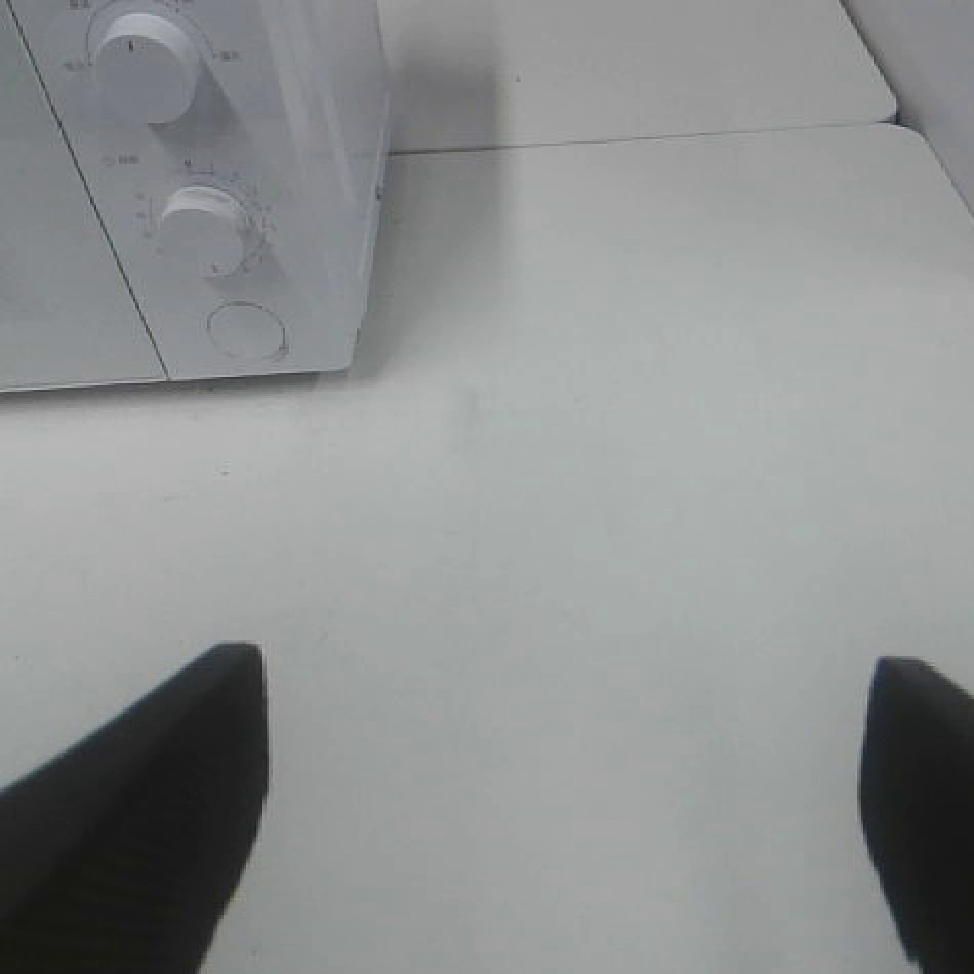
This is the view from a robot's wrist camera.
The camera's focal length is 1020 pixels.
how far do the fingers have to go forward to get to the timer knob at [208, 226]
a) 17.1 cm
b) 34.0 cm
b)
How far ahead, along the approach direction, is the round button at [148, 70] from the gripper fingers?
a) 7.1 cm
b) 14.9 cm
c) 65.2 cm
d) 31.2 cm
d)
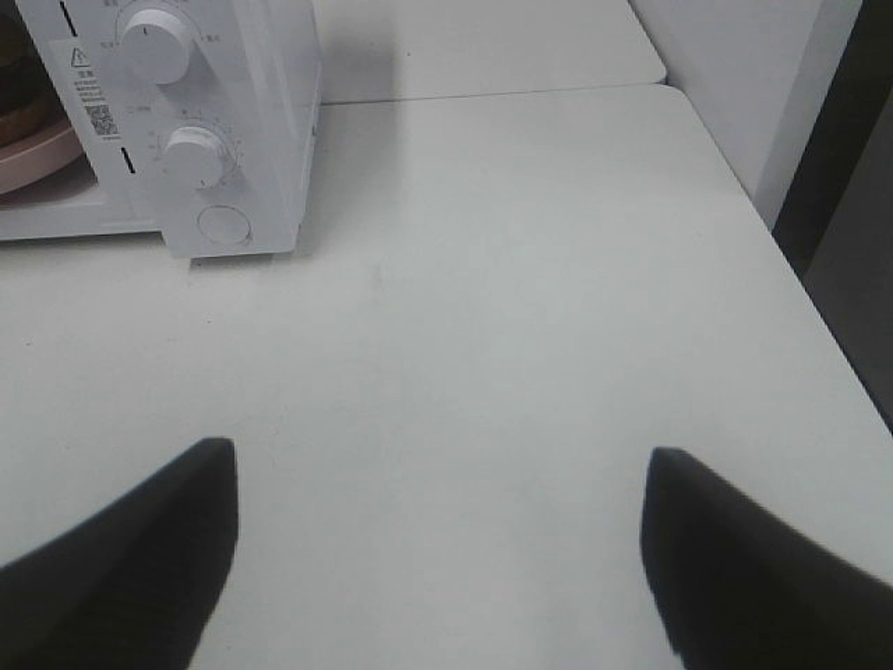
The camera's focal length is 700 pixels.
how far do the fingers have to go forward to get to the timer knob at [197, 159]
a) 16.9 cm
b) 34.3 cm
b)
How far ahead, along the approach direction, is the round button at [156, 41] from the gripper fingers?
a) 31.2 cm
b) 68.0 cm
a)
